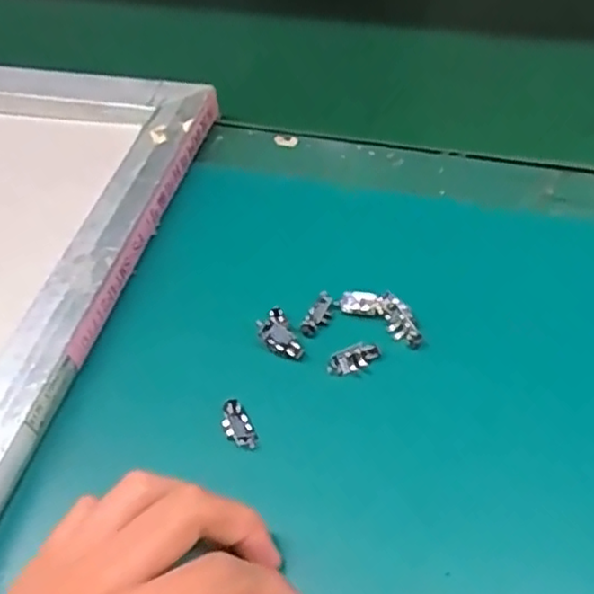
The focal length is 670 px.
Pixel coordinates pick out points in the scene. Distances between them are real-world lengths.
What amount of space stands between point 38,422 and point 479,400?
8.24 inches

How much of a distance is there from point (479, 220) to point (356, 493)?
0.560 ft

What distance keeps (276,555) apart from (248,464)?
50 millimetres

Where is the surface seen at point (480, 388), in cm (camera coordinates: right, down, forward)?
(9.1, 4.5, 32.6)

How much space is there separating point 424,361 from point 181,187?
0.191m

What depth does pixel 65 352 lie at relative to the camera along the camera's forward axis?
323mm

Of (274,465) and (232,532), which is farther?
(274,465)

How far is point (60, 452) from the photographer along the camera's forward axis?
31.5 centimetres

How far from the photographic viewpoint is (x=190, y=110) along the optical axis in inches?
17.06

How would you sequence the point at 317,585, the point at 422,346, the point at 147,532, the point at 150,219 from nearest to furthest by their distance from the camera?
the point at 147,532
the point at 317,585
the point at 422,346
the point at 150,219

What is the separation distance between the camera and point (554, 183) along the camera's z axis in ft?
1.271

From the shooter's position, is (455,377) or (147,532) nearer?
(147,532)

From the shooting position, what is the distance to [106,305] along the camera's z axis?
352 mm

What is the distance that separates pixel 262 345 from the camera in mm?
332

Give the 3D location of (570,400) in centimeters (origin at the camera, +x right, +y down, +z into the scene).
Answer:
(13.5, 5.1, 32.5)

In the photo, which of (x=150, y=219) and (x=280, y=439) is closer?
(x=280, y=439)

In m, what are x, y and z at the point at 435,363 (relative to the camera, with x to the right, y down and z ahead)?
(0.069, 0.033, 0.328)

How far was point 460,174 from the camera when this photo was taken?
404mm

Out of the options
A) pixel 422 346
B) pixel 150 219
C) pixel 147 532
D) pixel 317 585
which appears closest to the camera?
pixel 147 532

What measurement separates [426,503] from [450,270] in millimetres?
125

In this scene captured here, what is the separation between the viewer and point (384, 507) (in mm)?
309

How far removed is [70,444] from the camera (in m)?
0.318
